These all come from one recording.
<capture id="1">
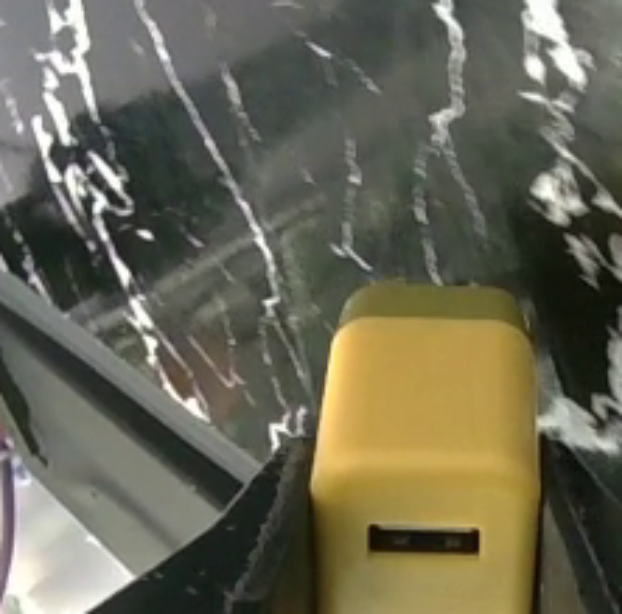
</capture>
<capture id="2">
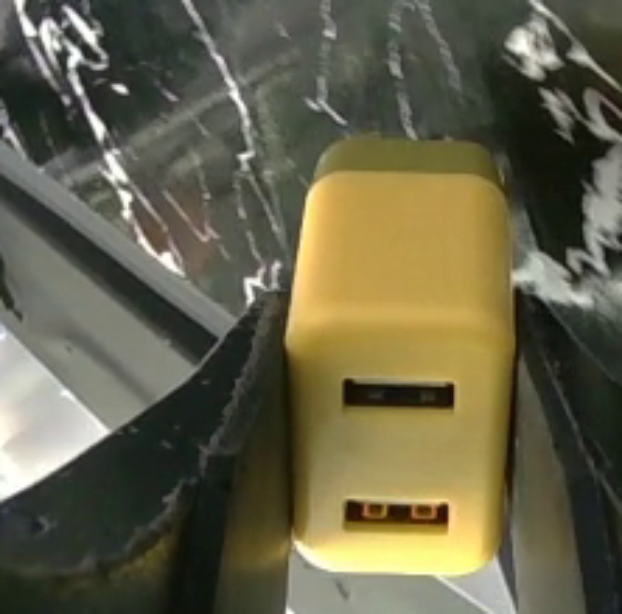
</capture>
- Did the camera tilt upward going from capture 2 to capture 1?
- Yes
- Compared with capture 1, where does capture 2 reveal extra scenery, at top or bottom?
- Bottom
